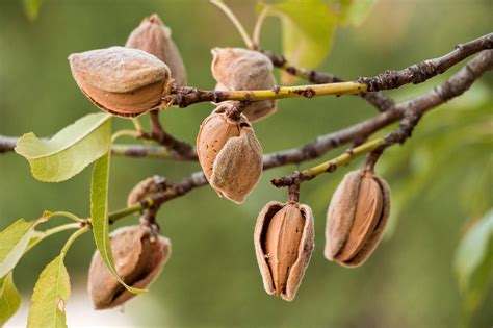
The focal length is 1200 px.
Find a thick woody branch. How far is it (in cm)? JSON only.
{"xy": [344, 137], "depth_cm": 56.3}
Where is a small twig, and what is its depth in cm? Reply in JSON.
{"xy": [257, 95], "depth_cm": 41.8}
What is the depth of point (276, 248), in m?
0.444
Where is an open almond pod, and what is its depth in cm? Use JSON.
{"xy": [284, 246], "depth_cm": 44.4}
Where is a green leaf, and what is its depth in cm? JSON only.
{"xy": [103, 217], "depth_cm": 47.1}
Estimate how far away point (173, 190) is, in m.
0.531
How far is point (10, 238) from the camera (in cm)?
48.8
